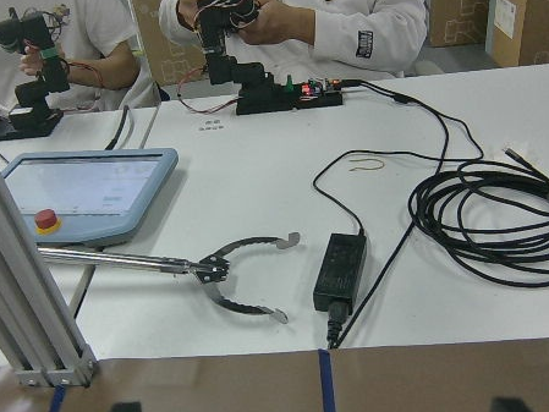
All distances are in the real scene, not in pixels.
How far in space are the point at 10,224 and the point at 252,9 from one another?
29.46 inches

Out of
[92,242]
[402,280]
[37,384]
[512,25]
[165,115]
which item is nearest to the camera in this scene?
[37,384]

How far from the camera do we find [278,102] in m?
1.052

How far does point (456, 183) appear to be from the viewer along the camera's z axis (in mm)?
793

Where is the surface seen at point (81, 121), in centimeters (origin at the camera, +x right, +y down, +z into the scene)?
(-37.7, -16.4, 110.7)

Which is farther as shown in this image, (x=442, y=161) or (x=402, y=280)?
(x=442, y=161)

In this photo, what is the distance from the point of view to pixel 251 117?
3.416 feet

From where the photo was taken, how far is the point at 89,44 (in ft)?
4.789

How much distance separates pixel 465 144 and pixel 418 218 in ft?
0.672

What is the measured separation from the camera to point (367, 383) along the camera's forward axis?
0.484 metres

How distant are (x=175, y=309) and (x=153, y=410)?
0.202 meters

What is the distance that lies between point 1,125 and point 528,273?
38.36 inches

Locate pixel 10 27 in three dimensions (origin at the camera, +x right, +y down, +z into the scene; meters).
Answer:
(-0.466, -0.315, 1.001)

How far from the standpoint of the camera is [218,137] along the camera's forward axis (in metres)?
0.999

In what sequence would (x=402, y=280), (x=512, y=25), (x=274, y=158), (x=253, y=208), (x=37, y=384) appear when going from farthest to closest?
(x=512, y=25) > (x=274, y=158) > (x=253, y=208) > (x=402, y=280) > (x=37, y=384)

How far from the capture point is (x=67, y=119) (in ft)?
3.680

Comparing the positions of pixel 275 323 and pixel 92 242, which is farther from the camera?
pixel 92 242

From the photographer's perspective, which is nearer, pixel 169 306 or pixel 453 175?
pixel 169 306

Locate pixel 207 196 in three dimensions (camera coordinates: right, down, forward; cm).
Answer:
(-10.2, -1.5, 86.4)

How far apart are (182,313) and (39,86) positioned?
62.9cm

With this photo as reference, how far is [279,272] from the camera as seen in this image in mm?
713

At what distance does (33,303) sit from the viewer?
45.1 centimetres

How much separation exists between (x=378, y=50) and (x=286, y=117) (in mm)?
347
